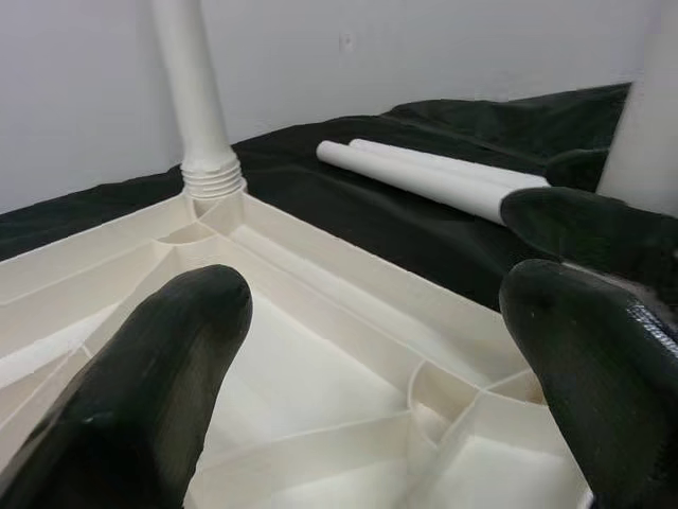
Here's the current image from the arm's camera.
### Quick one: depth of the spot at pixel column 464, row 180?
41.3cm.

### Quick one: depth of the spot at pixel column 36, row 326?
29.9cm.

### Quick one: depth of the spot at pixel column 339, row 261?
34.0cm.

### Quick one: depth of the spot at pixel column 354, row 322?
26.9cm.

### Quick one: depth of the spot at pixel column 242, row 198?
40.4cm.

